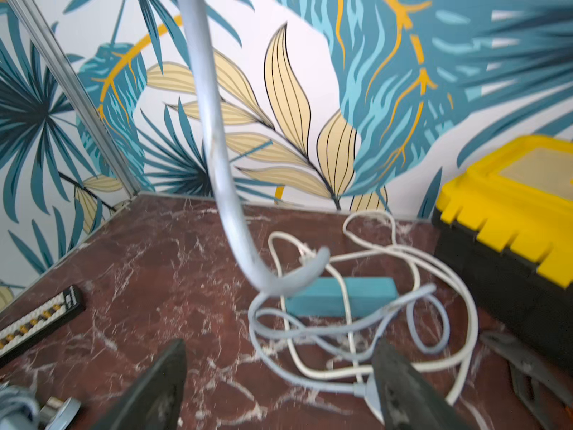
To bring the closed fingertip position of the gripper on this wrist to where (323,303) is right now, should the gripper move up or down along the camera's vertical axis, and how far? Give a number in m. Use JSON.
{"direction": "down", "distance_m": 0.071}

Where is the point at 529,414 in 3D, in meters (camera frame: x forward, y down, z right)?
(0.272, 0.199, 0.261)

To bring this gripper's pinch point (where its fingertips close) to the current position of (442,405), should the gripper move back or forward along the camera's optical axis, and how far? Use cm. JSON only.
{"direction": "back", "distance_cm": 3.1}

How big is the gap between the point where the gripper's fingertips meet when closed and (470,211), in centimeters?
29.8

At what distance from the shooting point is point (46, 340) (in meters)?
0.407

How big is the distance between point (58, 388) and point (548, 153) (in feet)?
2.389

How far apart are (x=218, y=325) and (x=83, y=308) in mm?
278

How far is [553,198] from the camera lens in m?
0.248

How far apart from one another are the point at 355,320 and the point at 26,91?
832 millimetres

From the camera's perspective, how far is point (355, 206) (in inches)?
22.47

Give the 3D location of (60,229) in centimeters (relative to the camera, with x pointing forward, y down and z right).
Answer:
(61.9, 3.7, -60.3)

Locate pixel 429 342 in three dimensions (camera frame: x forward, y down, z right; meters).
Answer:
(0.336, 0.160, 0.193)

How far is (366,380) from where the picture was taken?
0.309 m

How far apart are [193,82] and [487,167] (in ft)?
1.770

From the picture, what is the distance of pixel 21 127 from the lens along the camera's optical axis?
526 mm

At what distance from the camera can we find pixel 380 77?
41.1 centimetres

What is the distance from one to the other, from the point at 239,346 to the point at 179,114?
0.496 meters

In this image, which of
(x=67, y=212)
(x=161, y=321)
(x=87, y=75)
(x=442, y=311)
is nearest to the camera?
(x=442, y=311)

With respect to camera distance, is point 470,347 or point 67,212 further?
point 67,212

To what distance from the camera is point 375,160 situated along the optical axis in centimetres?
49.5

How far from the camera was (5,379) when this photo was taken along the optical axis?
36.6 cm

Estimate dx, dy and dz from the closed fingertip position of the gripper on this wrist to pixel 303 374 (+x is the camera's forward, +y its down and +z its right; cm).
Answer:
(22.9, 14.9, 2.5)

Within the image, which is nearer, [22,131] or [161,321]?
[161,321]

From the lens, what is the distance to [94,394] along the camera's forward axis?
337 millimetres

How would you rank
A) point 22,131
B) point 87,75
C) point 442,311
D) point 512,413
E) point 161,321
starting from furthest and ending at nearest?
point 87,75
point 22,131
point 161,321
point 442,311
point 512,413

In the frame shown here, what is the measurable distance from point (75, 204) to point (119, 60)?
1.255ft

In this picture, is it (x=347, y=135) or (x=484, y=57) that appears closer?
(x=484, y=57)
